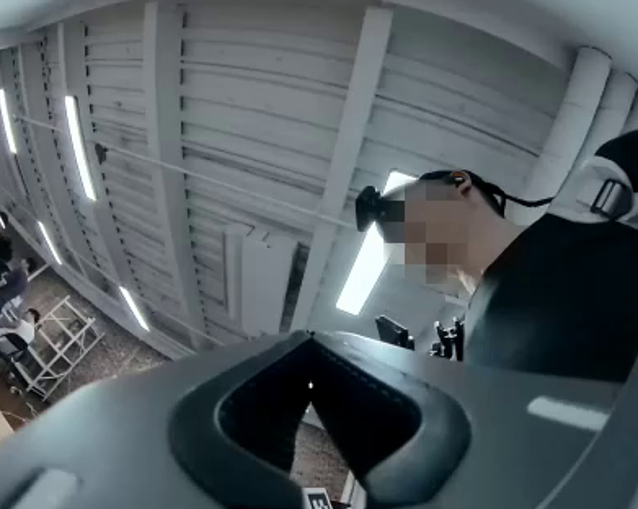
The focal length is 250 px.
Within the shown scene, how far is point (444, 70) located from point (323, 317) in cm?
272.1

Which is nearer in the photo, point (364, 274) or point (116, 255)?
point (364, 274)

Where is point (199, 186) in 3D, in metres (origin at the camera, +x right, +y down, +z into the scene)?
(-1.273, -0.698, 2.382)

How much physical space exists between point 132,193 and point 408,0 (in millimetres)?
3626

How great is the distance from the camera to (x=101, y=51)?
5.250 feet

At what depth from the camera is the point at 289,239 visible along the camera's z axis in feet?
7.608

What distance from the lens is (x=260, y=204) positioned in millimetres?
2294

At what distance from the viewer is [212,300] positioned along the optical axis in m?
3.604

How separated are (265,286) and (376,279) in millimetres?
1250

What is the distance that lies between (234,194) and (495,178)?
229.4 centimetres

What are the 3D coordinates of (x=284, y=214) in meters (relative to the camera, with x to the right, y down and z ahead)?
(-0.323, -0.374, 2.276)

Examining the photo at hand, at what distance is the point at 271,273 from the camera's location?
7.781 ft

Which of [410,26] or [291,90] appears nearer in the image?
[410,26]

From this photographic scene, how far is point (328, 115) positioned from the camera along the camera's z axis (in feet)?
5.351

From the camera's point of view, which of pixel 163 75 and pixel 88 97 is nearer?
pixel 163 75

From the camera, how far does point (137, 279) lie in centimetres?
414.3

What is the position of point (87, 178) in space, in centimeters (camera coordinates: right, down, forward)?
(-254.0, -73.6, 197.3)

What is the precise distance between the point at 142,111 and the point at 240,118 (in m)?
1.274

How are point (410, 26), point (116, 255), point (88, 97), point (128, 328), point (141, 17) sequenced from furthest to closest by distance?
point (128, 328), point (116, 255), point (88, 97), point (141, 17), point (410, 26)

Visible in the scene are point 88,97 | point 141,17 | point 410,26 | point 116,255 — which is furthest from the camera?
point 116,255

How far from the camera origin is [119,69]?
1714 millimetres

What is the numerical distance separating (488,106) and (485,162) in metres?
0.397

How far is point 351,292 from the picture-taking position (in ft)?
6.029
